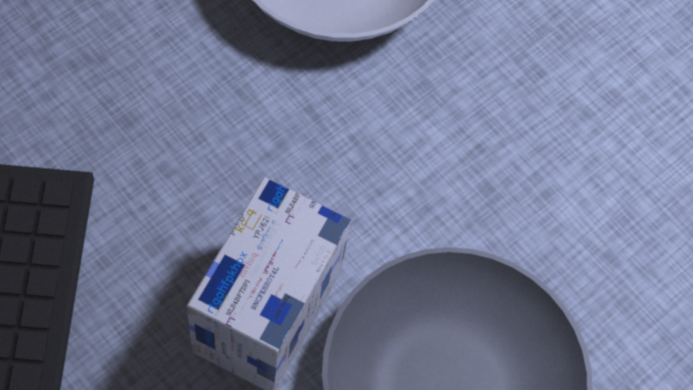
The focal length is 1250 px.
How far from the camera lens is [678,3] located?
0.853 meters

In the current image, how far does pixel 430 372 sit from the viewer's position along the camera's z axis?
728mm

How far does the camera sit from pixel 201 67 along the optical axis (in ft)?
2.641

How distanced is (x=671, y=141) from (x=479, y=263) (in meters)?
0.168

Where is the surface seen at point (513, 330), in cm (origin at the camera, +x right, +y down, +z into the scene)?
(9.8, 8.0, 73.7)

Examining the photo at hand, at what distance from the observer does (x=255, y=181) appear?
0.774 meters

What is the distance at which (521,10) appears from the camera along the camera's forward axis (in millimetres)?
841

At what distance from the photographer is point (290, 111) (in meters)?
0.796

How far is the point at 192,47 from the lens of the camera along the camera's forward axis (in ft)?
2.659

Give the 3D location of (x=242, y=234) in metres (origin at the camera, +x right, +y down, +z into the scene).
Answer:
(-0.056, 0.021, 0.671)

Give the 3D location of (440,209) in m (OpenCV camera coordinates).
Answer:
(0.058, 0.009, 0.776)

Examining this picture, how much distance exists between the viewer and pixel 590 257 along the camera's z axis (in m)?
0.770

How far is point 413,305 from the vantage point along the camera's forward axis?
738 mm

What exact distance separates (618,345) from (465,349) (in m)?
0.093

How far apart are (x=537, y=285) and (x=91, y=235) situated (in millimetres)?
266

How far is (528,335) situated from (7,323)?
0.983 feet

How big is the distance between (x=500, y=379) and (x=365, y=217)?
0.418 feet
